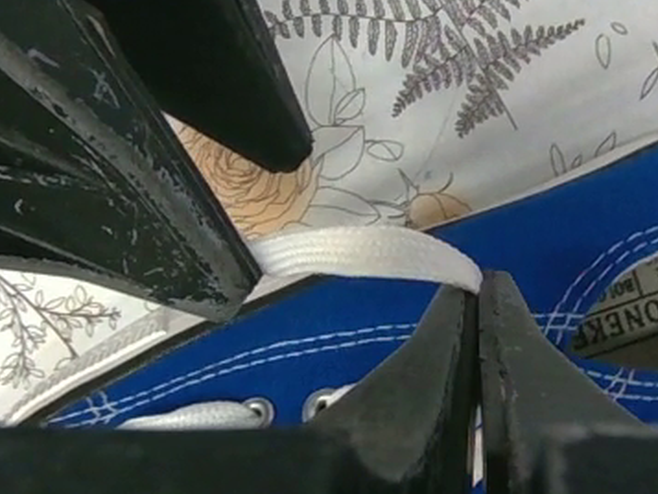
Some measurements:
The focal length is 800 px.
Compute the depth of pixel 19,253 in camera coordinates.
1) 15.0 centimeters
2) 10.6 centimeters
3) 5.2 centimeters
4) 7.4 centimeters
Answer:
1) 15.0 centimeters
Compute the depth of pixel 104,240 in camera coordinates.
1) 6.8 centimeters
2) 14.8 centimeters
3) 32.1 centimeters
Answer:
2) 14.8 centimeters
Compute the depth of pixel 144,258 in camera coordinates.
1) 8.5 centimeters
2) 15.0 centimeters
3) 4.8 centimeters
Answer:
2) 15.0 centimeters
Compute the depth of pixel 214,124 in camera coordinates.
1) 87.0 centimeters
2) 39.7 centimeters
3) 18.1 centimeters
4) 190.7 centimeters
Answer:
3) 18.1 centimeters
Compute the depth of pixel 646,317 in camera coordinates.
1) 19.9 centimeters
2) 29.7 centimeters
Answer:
1) 19.9 centimeters
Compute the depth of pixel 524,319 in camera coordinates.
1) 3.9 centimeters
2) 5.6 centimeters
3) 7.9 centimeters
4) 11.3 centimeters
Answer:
4) 11.3 centimeters
